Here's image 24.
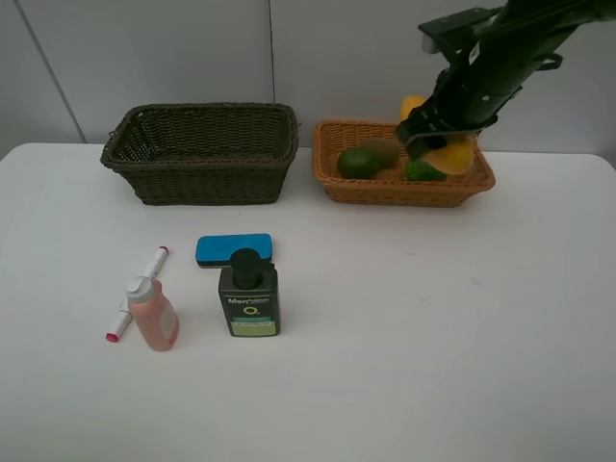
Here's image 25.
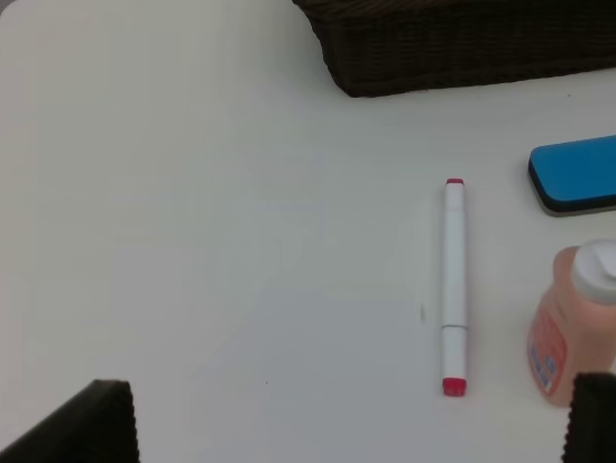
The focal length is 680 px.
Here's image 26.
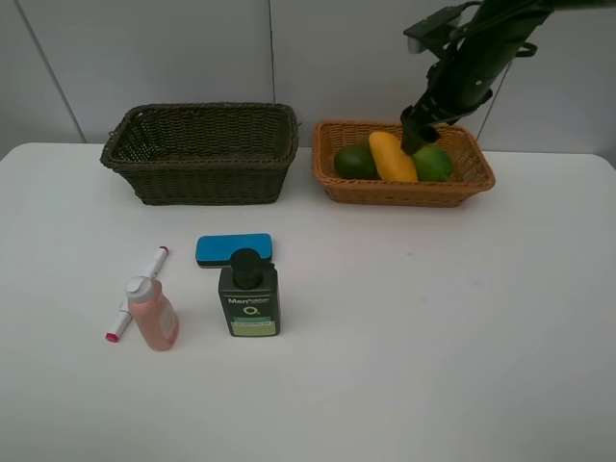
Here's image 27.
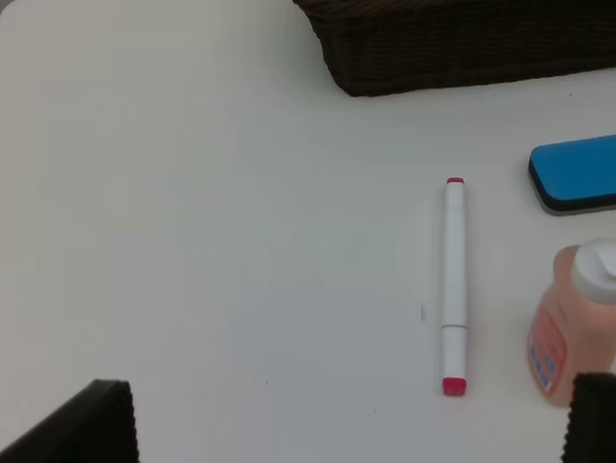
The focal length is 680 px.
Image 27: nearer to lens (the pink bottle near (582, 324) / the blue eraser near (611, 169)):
The pink bottle
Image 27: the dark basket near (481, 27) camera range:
0.469 meters
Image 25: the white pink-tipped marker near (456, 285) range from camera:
0.405 meters
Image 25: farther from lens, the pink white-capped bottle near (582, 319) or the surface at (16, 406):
The surface at (16, 406)
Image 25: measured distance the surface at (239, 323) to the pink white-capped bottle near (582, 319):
0.200 meters
